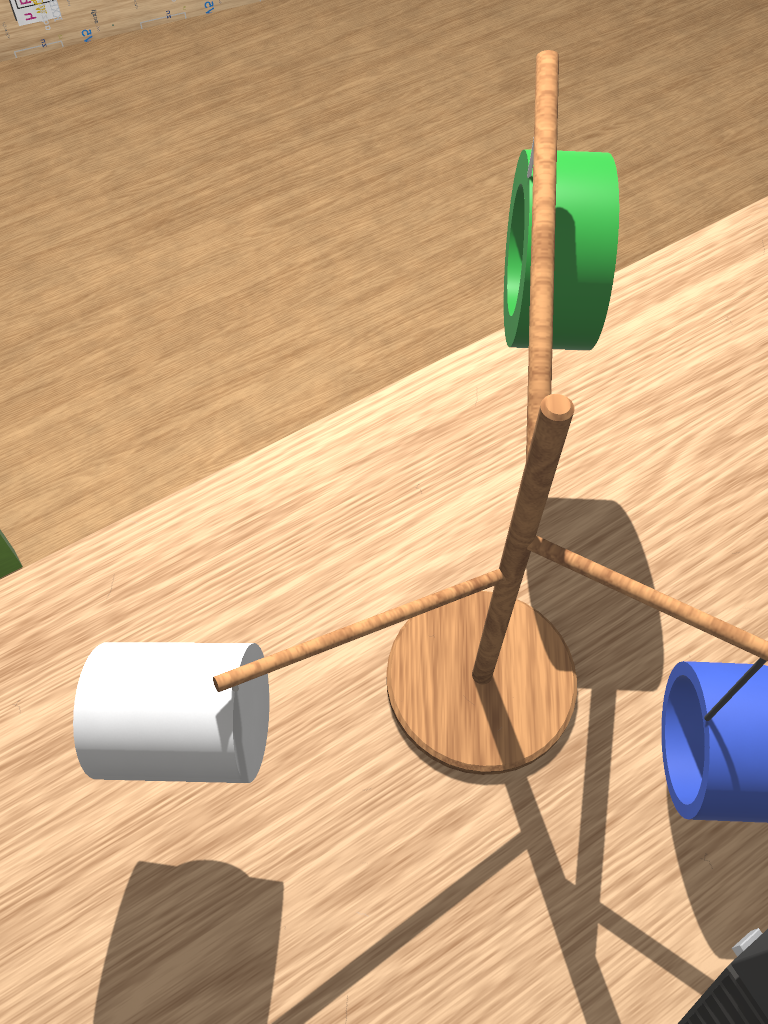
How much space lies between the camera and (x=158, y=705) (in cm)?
46.4

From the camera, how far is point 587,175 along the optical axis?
1.669 ft

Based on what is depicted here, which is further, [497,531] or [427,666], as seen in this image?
[497,531]

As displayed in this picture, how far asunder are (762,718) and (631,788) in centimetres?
13.7

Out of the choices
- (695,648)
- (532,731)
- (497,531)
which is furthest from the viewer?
(497,531)

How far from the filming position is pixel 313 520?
0.74 metres

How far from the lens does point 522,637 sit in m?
0.67

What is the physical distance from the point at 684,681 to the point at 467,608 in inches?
6.46

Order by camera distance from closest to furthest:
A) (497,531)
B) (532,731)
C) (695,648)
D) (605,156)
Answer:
(605,156)
(532,731)
(695,648)
(497,531)

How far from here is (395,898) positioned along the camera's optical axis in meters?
0.60

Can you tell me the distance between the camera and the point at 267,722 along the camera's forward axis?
1.719 feet

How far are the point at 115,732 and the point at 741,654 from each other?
0.45 m

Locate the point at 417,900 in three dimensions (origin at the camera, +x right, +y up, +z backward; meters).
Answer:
(0.021, -0.247, -0.595)

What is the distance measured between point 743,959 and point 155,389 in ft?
5.01

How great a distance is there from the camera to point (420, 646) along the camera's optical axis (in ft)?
2.19

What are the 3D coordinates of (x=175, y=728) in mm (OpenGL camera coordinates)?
(-103, -107, -461)

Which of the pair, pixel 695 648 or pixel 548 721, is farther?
pixel 695 648

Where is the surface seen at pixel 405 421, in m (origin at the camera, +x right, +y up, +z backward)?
(0.018, 0.076, -0.788)

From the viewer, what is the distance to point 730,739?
520mm

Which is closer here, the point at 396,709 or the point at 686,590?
the point at 396,709

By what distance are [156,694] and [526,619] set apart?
0.30 meters

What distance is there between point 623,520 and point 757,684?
0.22m

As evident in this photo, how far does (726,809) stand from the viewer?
53.1cm
